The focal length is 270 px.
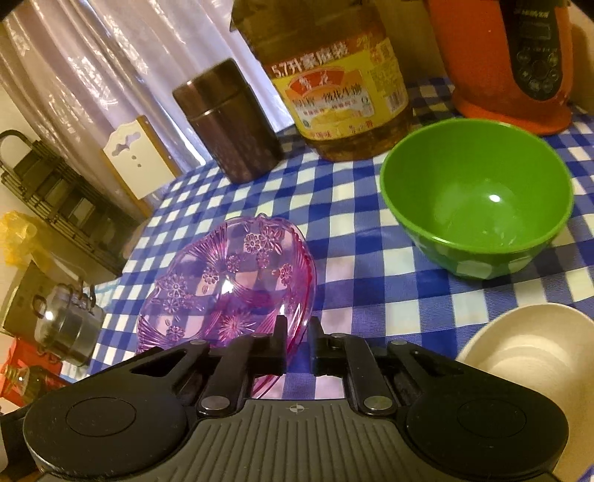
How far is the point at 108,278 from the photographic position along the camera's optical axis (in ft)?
5.600

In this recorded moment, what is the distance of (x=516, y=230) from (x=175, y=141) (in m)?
1.608

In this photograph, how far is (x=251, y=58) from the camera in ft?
3.532

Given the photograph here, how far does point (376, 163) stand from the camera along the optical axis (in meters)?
0.328

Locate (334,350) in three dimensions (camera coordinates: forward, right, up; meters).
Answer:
(0.092, 0.013, -0.033)

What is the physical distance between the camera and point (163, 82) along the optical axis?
1.129 meters

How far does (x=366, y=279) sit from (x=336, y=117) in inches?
7.71

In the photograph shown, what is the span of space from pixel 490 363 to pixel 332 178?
0.282 meters

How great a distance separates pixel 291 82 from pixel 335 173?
0.132 m

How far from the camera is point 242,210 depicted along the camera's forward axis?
1.293ft

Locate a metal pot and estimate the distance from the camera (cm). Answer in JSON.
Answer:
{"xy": [70, 330], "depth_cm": 66.3}

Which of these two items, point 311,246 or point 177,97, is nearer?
point 311,246

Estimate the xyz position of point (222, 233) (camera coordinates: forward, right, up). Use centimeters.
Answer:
(21.7, -5.9, 1.8)

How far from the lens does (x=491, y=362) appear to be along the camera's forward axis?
0.140 metres

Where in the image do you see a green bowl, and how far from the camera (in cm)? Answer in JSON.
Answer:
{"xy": [479, 200], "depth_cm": 21.0}

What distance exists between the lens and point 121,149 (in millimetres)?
1146

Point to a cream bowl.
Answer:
(531, 345)

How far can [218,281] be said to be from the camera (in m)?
0.217

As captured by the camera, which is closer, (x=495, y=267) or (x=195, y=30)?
(x=495, y=267)

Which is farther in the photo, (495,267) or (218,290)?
(218,290)
